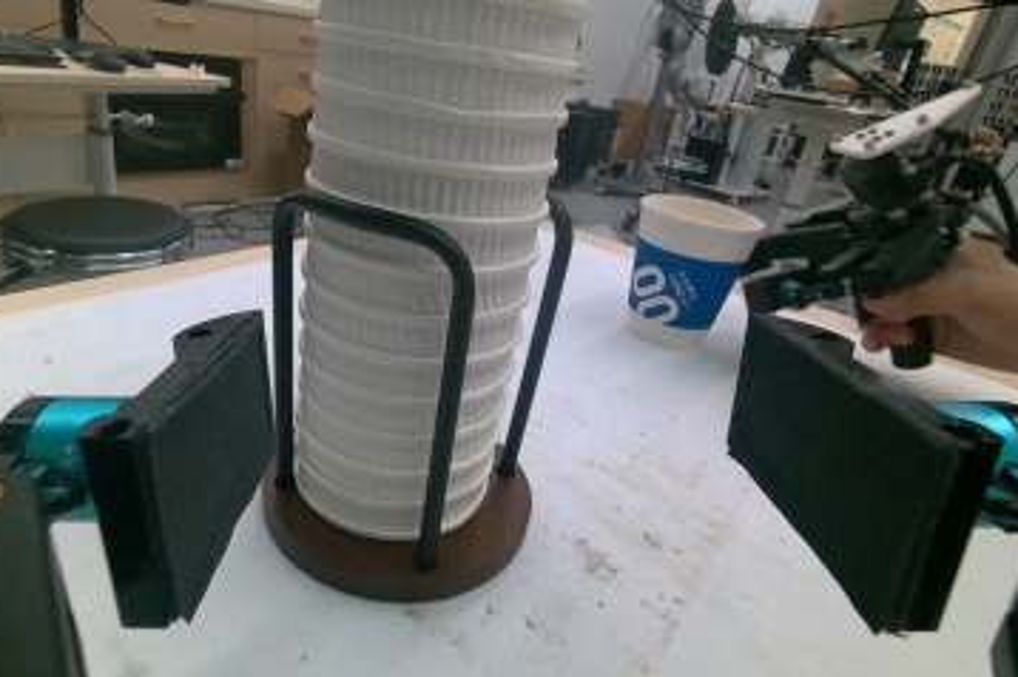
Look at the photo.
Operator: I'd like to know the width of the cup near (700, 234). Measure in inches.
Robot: approx. 2.5 inches
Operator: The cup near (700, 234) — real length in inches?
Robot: approx. 4.4 inches
